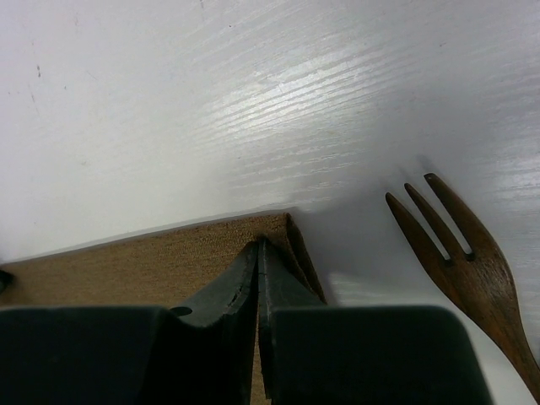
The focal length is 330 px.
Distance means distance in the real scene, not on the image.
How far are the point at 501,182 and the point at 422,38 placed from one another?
1.93 inches

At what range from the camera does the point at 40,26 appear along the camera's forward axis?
0.156m

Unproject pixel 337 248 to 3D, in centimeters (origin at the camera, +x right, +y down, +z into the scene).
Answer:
(2.7, 1.8, 13.5)

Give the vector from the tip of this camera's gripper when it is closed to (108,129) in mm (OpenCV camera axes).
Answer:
(-76, -57, 15)

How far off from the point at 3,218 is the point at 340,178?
0.266 meters

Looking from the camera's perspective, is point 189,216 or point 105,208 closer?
point 189,216

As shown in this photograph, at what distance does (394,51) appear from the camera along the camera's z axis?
98 millimetres

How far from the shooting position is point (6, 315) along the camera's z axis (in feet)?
0.112

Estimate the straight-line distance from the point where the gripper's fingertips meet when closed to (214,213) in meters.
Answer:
0.027

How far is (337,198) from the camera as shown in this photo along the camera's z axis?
0.126 metres

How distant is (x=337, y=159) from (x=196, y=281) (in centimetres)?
10.3

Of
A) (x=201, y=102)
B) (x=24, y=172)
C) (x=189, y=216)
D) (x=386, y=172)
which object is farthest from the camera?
(x=24, y=172)

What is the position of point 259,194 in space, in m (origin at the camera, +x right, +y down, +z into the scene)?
(-0.005, -0.004, 0.141)

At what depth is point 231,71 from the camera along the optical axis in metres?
0.124

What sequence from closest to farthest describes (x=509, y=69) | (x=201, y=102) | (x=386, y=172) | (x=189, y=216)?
(x=509, y=69) < (x=386, y=172) < (x=201, y=102) < (x=189, y=216)

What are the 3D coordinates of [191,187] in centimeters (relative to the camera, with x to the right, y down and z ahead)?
(-3.8, -0.8, 15.6)

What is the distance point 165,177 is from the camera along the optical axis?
16.1 centimetres

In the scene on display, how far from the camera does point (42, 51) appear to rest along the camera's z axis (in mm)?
163

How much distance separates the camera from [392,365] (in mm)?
30

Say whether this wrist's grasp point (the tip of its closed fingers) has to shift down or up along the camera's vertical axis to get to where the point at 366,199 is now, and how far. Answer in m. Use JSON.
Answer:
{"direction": "up", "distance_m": 0.021}

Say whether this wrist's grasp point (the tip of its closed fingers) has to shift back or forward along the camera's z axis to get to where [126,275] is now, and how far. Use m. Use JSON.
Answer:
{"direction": "forward", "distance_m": 0.057}

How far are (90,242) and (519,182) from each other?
0.224 meters

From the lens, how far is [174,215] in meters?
0.169

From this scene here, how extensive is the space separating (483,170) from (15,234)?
307 mm

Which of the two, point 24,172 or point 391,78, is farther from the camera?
point 24,172

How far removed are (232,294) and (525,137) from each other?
92 mm

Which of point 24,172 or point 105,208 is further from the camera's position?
point 24,172
